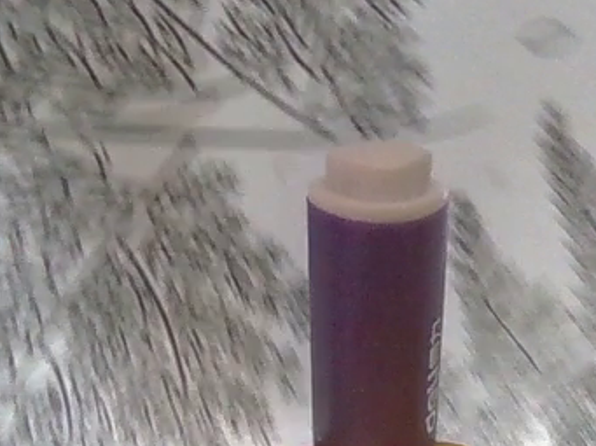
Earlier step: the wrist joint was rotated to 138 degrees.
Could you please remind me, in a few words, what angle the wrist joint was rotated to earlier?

138 degrees

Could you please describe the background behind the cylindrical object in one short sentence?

It is a pale surface with a grey, feathery, plant-like pattern.

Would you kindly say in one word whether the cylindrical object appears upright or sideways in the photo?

Upright

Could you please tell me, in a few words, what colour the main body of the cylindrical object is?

Purple

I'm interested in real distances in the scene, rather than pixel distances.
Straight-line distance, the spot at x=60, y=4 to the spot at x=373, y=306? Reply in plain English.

A straight line from the spot at x=60, y=4 to the spot at x=373, y=306 would be 0.052 m long.

